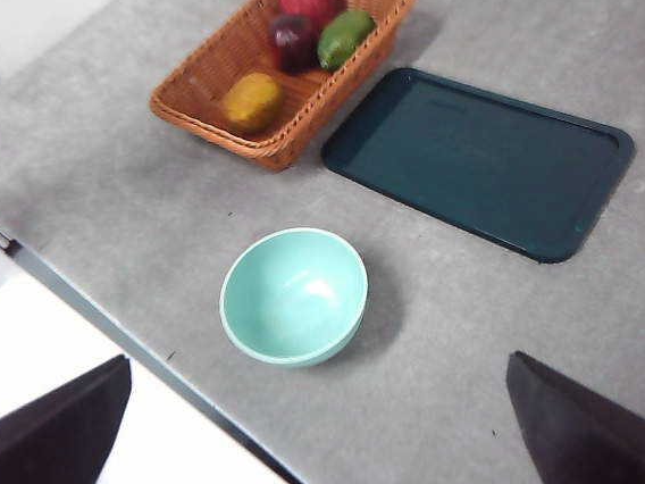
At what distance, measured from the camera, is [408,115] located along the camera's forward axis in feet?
1.817

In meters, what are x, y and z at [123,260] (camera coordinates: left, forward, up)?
(0.204, 0.525, -0.019)

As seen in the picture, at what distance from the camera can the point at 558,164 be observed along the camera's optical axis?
48.1 centimetres

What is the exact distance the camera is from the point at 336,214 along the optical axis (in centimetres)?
50.5

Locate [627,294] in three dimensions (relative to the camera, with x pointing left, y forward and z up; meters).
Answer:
(-0.239, 0.404, -0.041)

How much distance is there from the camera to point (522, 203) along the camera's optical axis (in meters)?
0.464

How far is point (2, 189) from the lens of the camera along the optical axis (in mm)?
624

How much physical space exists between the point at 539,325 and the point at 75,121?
23.75 inches

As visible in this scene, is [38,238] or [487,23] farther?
[487,23]

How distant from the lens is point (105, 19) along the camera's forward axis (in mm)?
796

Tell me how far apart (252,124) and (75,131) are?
0.892ft

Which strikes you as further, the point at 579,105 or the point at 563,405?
the point at 579,105

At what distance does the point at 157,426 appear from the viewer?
0.420m

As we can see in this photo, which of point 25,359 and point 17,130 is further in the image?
point 17,130

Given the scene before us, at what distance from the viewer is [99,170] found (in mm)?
608

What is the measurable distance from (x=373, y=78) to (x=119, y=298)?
37.0 cm

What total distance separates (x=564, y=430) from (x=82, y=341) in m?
0.473

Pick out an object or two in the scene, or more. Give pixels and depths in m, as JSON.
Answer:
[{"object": "wicker basket", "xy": [202, 83], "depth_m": 0.602}, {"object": "empty mint bowl", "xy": [293, 295], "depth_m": 0.450}]
